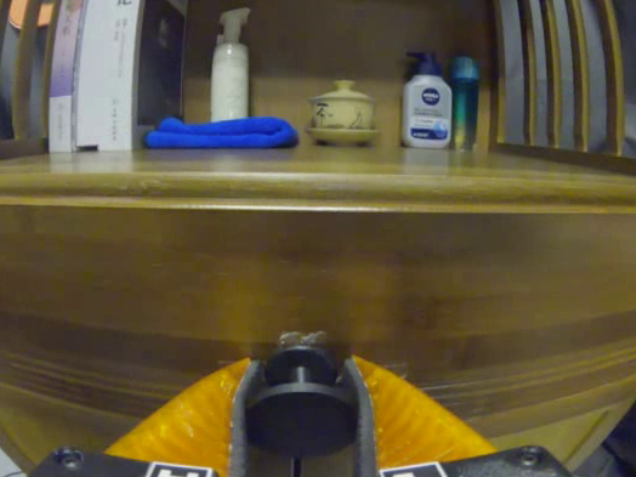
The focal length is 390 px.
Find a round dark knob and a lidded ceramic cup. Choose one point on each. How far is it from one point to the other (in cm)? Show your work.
Round dark knob: at (299, 401), depth ~ 10.4 cm
Lidded ceramic cup: at (342, 111), depth ~ 42.2 cm
Gap across the image ~ 19.6 cm
Depth gap = 42.2 - 10.4 = 31.8 cm
Distance = sqrt(gap across the image**2 + depth gap**2) = sqrt(19.6**2 + 31.8**2) = 37.4 cm
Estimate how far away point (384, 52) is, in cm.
48.0
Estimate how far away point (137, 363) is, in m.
0.148
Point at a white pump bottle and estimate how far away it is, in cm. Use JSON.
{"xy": [230, 67], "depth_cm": 43.5}
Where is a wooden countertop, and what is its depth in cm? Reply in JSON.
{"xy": [297, 179], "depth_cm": 15.1}
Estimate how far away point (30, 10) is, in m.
0.258
